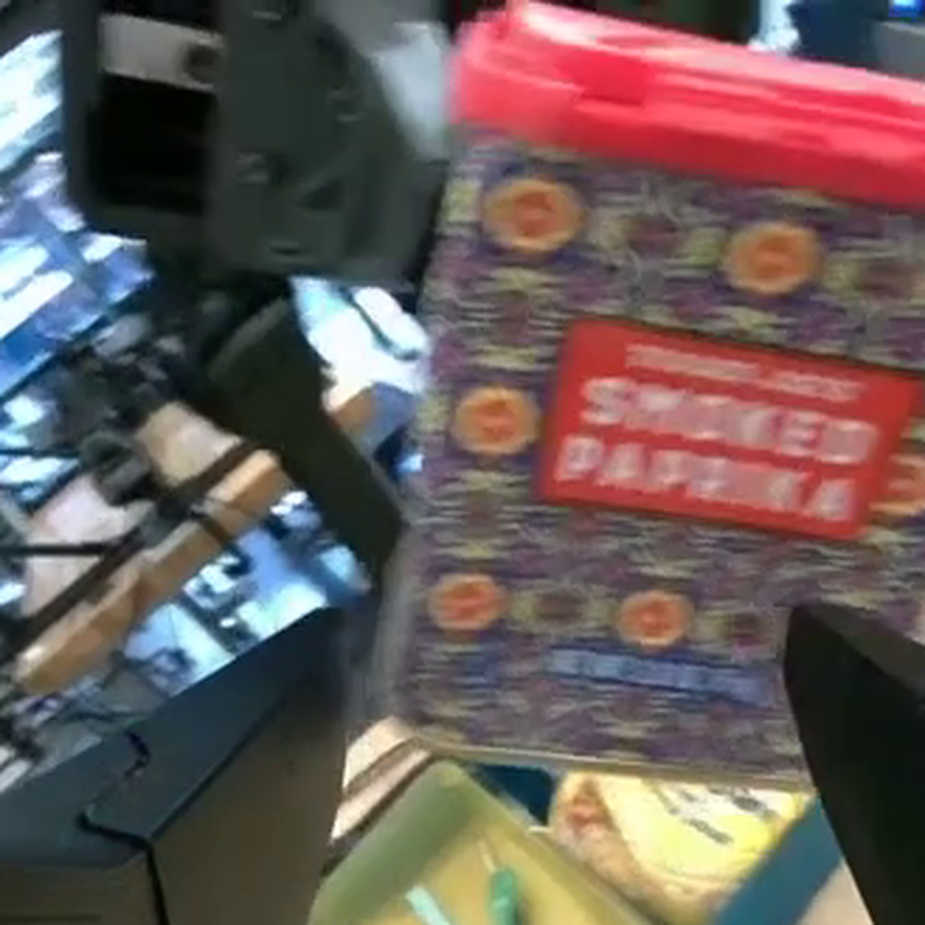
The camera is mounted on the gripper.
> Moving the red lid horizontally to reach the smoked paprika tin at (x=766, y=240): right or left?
Right
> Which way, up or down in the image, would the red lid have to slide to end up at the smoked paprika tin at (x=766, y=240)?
Down
